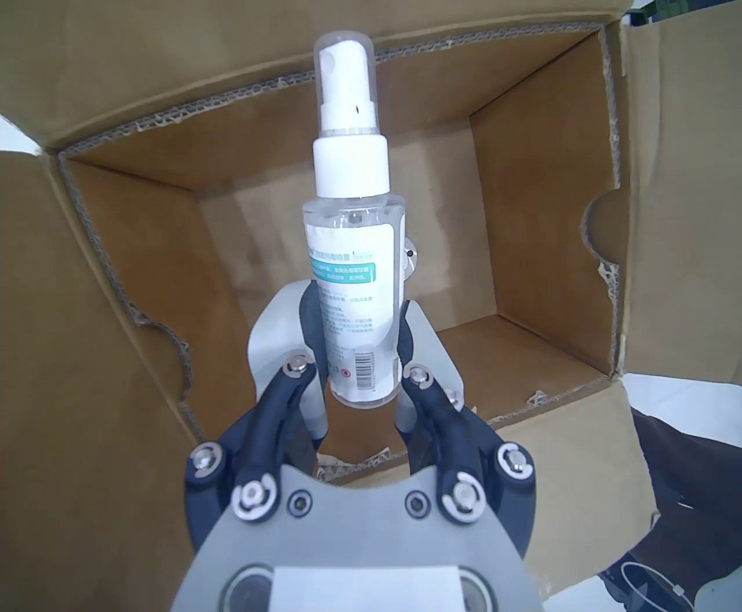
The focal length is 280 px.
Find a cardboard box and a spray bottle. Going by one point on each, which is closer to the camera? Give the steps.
Cardboard box: at (565, 153), depth ~ 19.9 cm
Spray bottle: at (354, 223), depth ~ 9.5 cm
Depths: 9.5 < 19.9
Answer: spray bottle
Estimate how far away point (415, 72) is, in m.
0.145
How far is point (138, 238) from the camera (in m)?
0.165
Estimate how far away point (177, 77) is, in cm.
10.2
